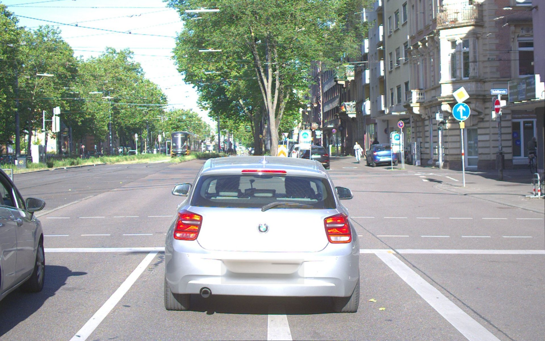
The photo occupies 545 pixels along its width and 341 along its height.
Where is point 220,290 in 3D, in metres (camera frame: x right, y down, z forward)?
(-0.42, 1.03, 8.21)

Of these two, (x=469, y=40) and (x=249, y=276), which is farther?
(x=469, y=40)

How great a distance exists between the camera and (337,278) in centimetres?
821

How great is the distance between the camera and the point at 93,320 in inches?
334

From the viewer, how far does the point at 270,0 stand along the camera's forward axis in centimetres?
6372

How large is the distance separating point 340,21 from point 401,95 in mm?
10797

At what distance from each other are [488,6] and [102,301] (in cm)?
4567

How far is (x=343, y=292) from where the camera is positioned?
829cm

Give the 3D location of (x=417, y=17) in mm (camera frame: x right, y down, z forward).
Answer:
(10019, -10123, 66476)

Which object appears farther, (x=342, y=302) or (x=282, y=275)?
(x=342, y=302)

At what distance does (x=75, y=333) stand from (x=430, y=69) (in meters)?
56.6

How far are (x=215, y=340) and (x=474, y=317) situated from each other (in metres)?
2.61

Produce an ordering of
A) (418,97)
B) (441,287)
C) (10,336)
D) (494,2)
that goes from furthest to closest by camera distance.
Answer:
(418,97) → (494,2) → (441,287) → (10,336)

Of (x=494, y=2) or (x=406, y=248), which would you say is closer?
(x=406, y=248)

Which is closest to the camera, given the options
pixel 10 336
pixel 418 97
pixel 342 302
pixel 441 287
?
pixel 10 336

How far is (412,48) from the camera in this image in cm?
6963

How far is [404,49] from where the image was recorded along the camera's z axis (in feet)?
241

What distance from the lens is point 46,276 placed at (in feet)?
32.6

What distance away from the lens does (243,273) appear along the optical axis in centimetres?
827

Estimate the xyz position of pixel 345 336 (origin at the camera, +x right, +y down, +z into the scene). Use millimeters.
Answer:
(611, 1380, 7987)

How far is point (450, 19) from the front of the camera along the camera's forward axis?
52933 millimetres

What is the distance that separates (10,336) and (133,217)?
11900mm

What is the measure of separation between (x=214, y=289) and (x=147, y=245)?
21.2 ft
